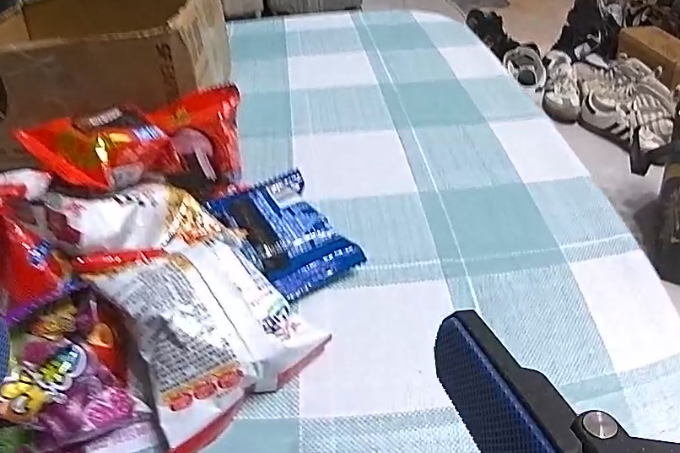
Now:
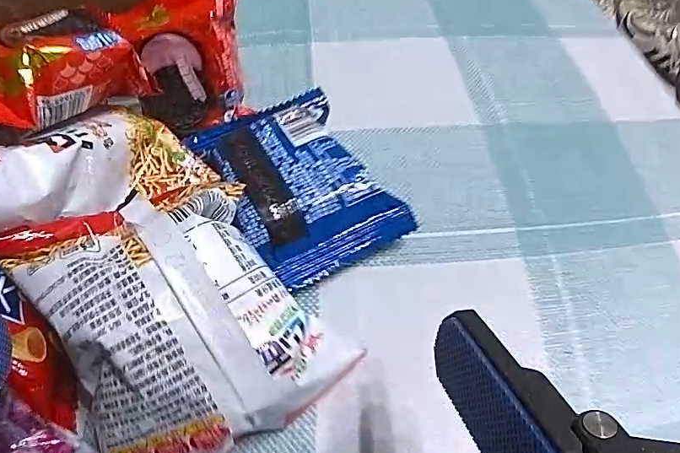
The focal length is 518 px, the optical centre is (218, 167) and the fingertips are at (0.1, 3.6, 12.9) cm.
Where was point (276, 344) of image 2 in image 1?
[270, 318]
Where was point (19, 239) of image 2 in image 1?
[99, 260]
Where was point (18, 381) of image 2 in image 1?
[99, 352]
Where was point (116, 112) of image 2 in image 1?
[156, 184]
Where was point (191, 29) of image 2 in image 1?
[205, 127]
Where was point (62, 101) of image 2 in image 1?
[122, 173]
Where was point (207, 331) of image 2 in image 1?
[230, 311]
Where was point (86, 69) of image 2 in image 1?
[140, 152]
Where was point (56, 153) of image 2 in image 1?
[123, 207]
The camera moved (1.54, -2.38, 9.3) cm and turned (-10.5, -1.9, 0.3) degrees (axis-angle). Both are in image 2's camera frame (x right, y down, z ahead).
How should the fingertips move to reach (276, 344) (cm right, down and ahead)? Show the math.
In image 1: (270, 318)
Lens distortion: small
Corrected for the turn = (270, 318) rotated by (10.5, 1.9, -0.3) degrees = (286, 219)
Parallax in y = 219 - 344 = -125 px
Pixels from centre = 219 - 167 = 52 px
Depth = (focal length * move down - pixels from centre * move ahead) / parallax = (518 * (-2.38) - 52 * 9.3) / (-125) = (-1232.84 - 483.6) / (-125) = -1716.44 / (-125) = 13.7 cm
Right of the camera ≈ 1.6 cm
Down from the camera ≈ 4.9 cm
From the fingertips = (right, down, depth) - fingertips = (1.6, 4.9, 13.7) - (0.1, 3.6, 12.9) = (1.5, 1.3, 0.8) cm
Between the fingers? maybe
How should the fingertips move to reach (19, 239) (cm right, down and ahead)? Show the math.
In image 1: (99, 260)
Lens distortion: small
Corrected for the turn = (99, 260) rotated by (10.5, 1.9, -0.3) degrees = (119, 164)
Parallax in x = 119 - 19 = 100 px
Pixels from centre = 119 - 218 = -99 px
Depth = (focal length * move right - pixels from centre * move ahead) / parallax = (518 * 1.54 - (-99) * 9.3) / 100 = (797.72 - (-920.7)) / 100 = 1718.42 / 100 = 17.2 cm
Right of the camera ≈ -7.0 cm
Down from the camera ≈ 2.5 cm
From the fingertips = (right, down, depth) - fingertips = (-7.0, 2.5, 17.2) - (0.1, 3.6, 12.9) = (-7.1, -1.1, 4.3) cm
Between the fingers? no
